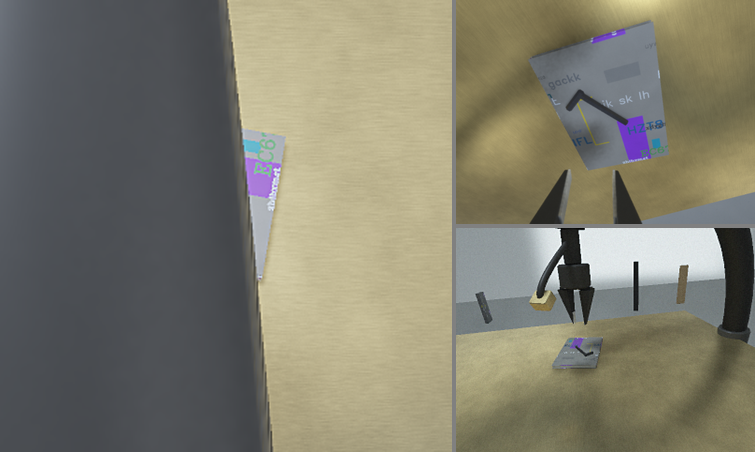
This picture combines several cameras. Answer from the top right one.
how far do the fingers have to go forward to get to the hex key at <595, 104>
8.0 cm

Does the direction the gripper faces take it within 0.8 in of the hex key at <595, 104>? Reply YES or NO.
YES

